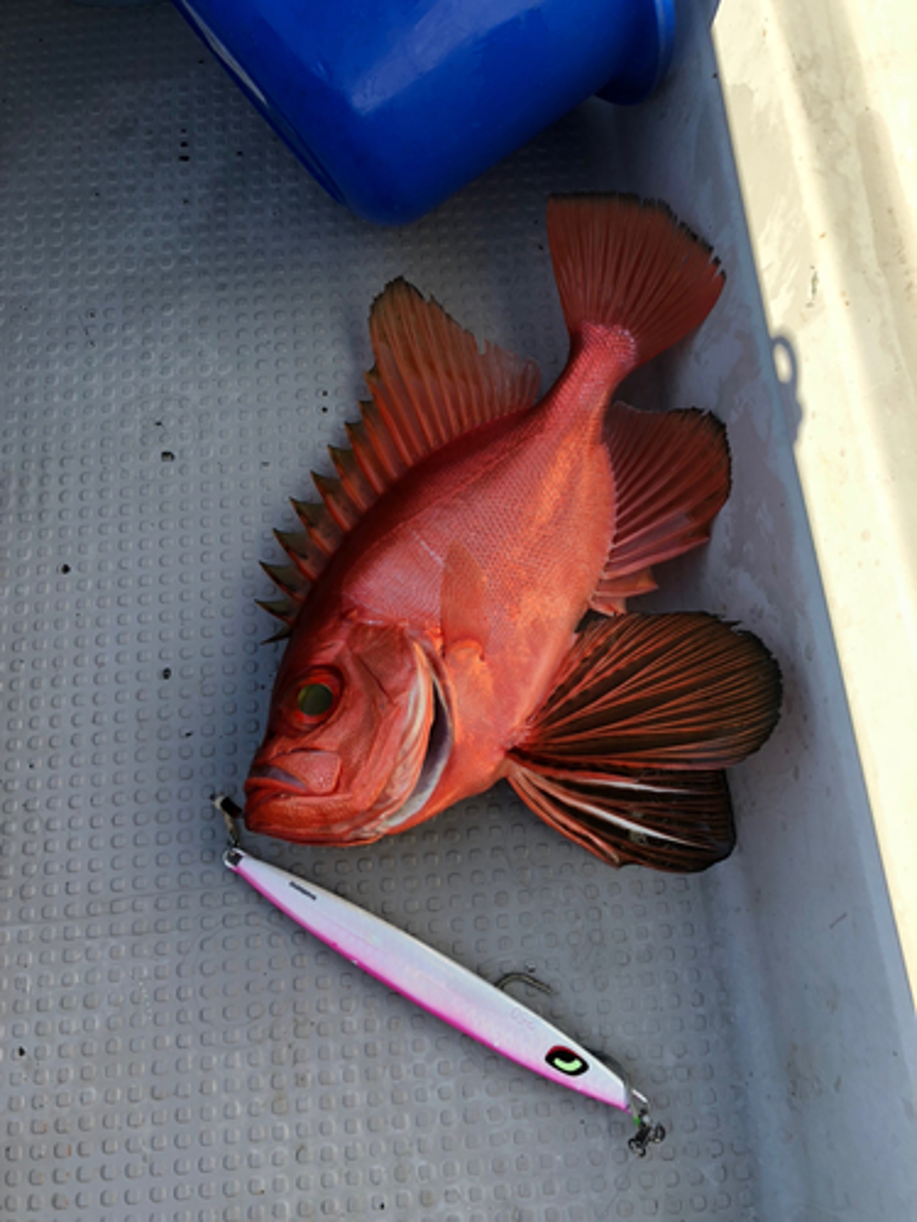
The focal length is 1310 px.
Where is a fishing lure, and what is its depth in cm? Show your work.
Position in the image: (441, 988)
Edge pixels: (216, 802), (661, 1130)
Apparent size = sqrt((661 - 216)^2 + (1130 - 802)^2) = 553 px
Physical size: about 20.0 cm
Distance = focal length * physical size / apparent size = 1310 * 20.0 / 553 = 47.4 cm
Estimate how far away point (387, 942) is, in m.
0.482
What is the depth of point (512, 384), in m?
0.523
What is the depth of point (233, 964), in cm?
49.4
